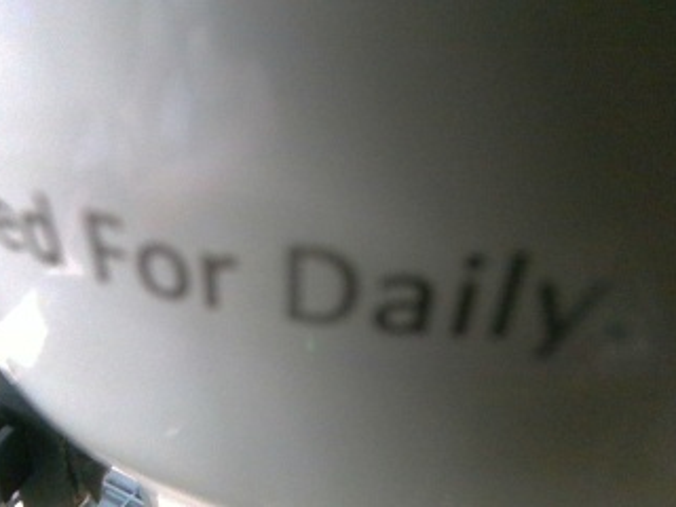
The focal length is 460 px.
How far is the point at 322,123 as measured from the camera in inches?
1.72

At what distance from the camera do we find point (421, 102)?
0.04 metres

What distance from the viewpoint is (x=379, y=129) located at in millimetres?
44

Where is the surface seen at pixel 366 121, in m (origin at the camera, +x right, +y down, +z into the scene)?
(0.003, -0.012, 0.043)

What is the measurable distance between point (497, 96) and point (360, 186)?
0.01 metres

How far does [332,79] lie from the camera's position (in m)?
0.04

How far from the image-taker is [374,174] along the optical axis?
0.04m

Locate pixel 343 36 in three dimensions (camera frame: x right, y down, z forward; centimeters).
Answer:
(0.0, -2.0, 4.1)

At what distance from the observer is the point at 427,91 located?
0.04m

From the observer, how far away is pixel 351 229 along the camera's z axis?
47 millimetres

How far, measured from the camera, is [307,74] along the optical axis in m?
0.04

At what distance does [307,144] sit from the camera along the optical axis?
0.04 meters

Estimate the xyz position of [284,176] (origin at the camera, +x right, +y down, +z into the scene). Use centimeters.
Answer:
(-0.5, -0.8, 4.6)
